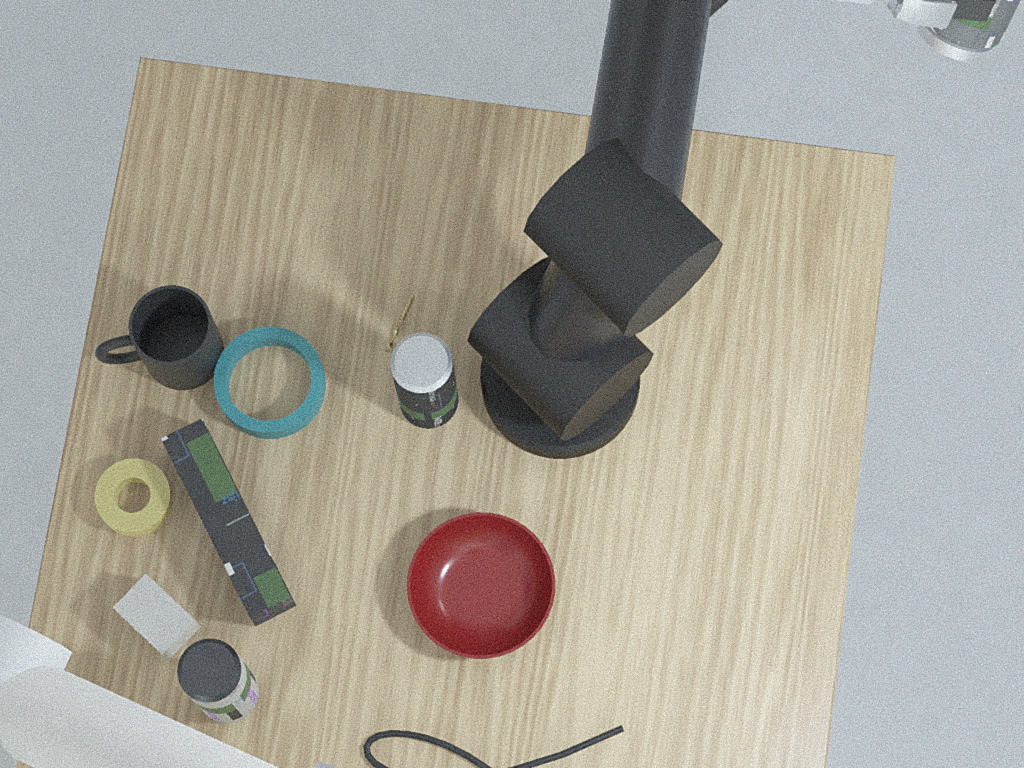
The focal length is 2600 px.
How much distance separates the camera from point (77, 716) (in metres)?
1.895

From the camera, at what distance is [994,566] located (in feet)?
10.623

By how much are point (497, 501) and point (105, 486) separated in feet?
1.135

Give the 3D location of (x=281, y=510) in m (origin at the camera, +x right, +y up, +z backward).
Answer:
(-0.204, -0.112, -2.301)

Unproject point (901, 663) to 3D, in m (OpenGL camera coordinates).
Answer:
(0.481, -0.345, -3.209)

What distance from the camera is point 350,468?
231.0 centimetres

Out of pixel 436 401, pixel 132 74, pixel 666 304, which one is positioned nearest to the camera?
pixel 666 304

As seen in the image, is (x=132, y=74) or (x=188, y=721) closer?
(x=188, y=721)

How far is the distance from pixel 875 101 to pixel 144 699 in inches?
60.39

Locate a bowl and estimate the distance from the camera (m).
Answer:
[481,585], 2.276 m

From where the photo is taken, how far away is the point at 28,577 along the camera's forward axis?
3257mm

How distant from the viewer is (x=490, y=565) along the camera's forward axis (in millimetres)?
2280

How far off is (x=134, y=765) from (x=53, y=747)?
68mm

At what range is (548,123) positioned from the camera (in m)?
2.391

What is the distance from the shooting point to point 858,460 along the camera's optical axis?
2303 millimetres

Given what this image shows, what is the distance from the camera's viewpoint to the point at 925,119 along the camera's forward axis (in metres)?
3.393

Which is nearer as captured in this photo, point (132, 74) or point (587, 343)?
point (587, 343)

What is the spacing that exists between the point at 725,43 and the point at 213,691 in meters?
1.569
